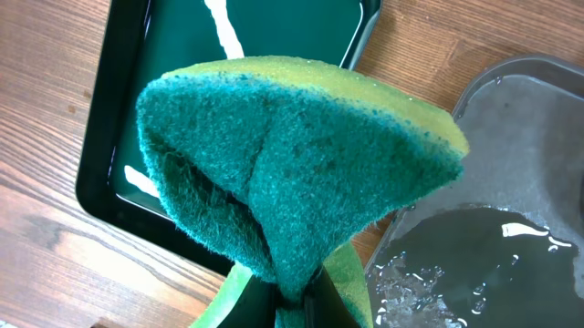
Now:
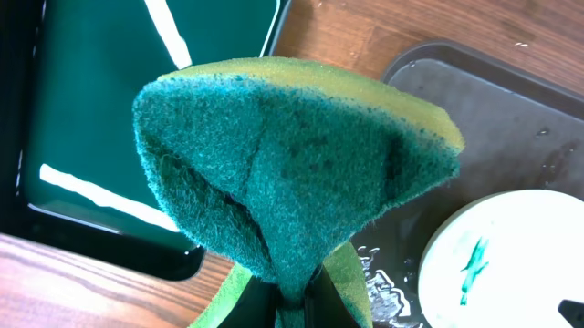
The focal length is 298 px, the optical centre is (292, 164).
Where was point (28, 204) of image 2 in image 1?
[116, 193]
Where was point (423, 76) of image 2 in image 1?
[511, 92]
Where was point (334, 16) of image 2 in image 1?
[416, 29]
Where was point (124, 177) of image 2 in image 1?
hidden
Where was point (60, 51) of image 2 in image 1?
[156, 58]
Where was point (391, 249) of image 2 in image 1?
[457, 275]
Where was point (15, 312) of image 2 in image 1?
[94, 288]
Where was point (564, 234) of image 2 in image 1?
out of view
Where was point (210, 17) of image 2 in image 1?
[292, 29]
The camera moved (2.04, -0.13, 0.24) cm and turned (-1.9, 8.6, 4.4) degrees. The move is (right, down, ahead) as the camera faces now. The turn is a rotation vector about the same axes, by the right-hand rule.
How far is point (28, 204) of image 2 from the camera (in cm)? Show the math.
Match in image 1: (116, 193)
Lens distortion: small
With the camera's turn undone = (116, 193) rotated by (1.9, -8.6, -4.4) degrees = (53, 202)
Shift in x = 53 − 28 = 25 px
Pixels from centre = 53 − 292 = -239 px
Depth = (focal length × move right − pixels from centre × move ahead) ÷ shift = (298 × 2.04 − (-239) × 0.24) ÷ 25 = (607.92 − (-57.36)) ÷ 25 = 665.28 ÷ 25 = 26.6 cm
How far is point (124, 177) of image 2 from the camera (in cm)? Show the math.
Match in image 1: hidden, so can't triangulate
Estimated depth ≈ 27.1 cm
